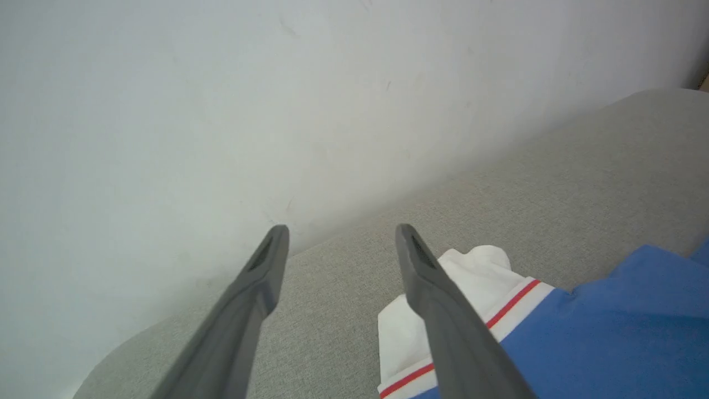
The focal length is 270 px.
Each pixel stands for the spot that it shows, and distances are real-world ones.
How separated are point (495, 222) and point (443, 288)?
281 millimetres

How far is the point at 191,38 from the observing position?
279 millimetres

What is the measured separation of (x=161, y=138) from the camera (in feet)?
1.068

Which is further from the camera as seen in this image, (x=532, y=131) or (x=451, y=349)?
(x=532, y=131)

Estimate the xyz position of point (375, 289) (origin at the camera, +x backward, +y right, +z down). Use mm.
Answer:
(-289, 22, 94)

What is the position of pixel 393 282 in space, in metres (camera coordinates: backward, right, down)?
(-0.290, 0.041, 0.087)

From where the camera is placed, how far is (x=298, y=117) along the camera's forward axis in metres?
0.371

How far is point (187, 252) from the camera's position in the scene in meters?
0.439

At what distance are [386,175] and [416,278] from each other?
415 mm

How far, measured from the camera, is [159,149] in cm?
33.2

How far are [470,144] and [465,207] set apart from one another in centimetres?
22.0

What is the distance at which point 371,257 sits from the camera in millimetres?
326

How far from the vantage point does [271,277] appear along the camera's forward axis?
8.0cm

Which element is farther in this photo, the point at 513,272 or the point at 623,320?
the point at 513,272

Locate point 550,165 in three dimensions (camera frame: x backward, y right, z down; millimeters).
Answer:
(-383, 278, -49)

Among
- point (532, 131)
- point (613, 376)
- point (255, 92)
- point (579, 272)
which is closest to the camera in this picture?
point (613, 376)

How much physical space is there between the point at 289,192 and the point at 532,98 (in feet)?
1.597

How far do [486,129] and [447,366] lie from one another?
53.6cm

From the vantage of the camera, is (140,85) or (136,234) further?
(136,234)

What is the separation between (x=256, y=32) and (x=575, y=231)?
0.408 metres

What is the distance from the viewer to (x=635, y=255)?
0.226 meters

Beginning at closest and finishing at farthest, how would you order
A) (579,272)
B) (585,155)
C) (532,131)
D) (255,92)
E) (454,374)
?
(454,374), (579,272), (255,92), (585,155), (532,131)

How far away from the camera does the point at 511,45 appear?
0.426 meters
